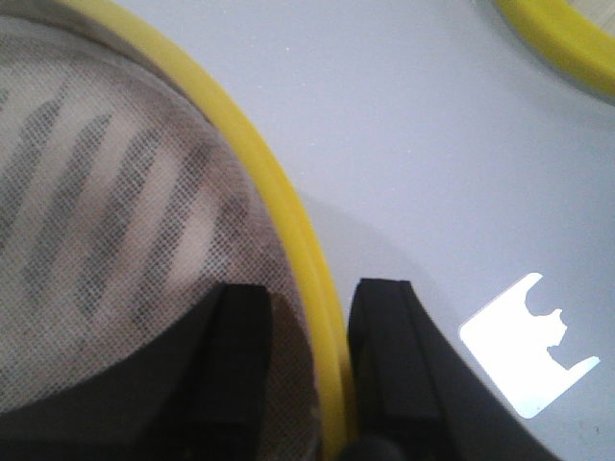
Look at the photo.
Estimate depth: the spot at pixel (x=287, y=116). In millimetres, please. No need to be exact. Spell it out. two hundred thirty millimetres
Estimate depth: the spot at pixel (x=432, y=397). In millimetres, please. No need to be exact. Spell it out. seventy-five millimetres
Estimate depth: the spot at pixel (x=509, y=101). In millimetres, please. No need to be exact. Spell it out. two hundred thirty millimetres
Estimate depth: the spot at pixel (x=414, y=193). In millimetres, please. No need to be exact. Spell it out. two hundred twenty-three millimetres
